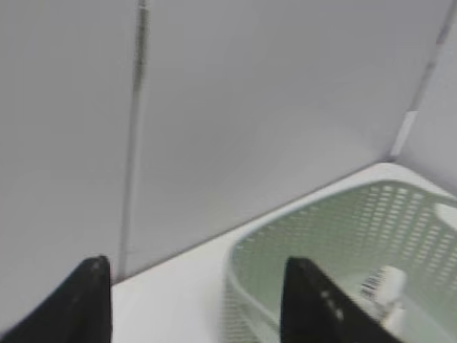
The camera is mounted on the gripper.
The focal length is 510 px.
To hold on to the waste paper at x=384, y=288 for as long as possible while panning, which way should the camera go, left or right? right
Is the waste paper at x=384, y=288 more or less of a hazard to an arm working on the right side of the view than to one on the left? more
